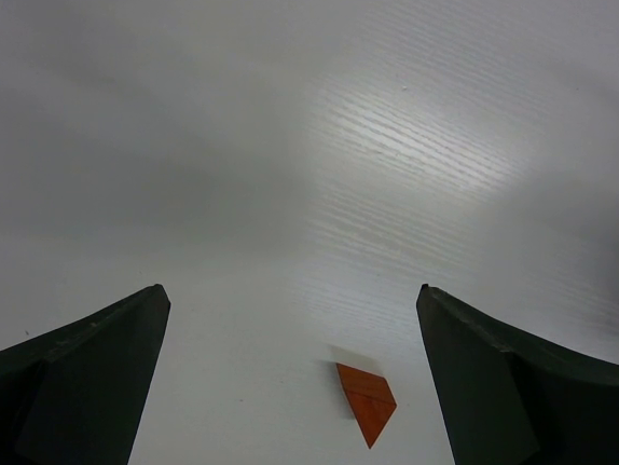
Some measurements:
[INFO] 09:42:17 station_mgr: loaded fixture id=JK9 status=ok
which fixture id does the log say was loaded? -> The log says fixture JK9 was loaded.
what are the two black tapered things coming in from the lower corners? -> Gripper fingers.
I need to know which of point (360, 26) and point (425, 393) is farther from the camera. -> point (425, 393)
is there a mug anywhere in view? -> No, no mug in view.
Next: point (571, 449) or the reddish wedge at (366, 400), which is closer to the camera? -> point (571, 449)
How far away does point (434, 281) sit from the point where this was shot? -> 285 millimetres
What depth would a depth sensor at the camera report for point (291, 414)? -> 310 millimetres
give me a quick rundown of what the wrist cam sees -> Looking at a smooth greyish-white surface with a soft patch of glare and some blurry shadows. A small reddish-brown angular piece sits near the bottom, between two black gripper fingers that come in from the lower corners.
